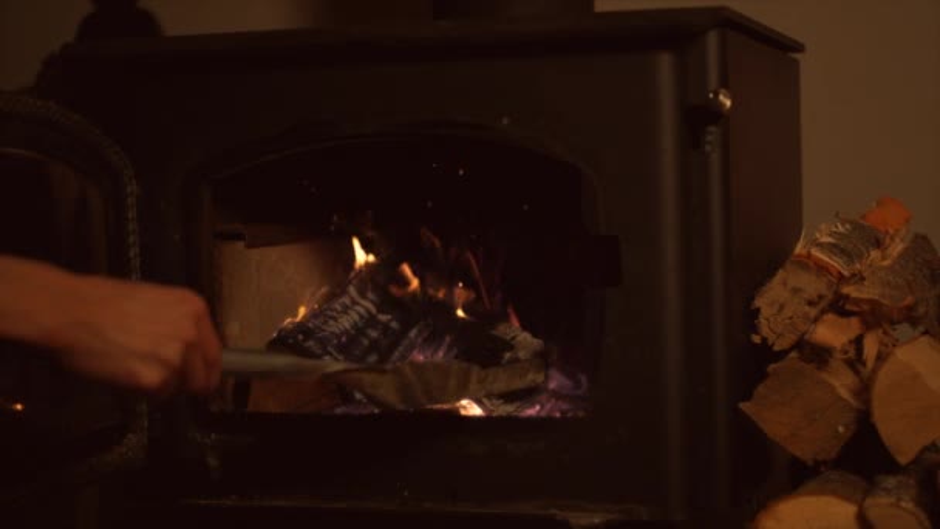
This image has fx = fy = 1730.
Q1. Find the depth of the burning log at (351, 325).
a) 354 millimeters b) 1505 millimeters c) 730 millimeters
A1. b) 1505 millimeters

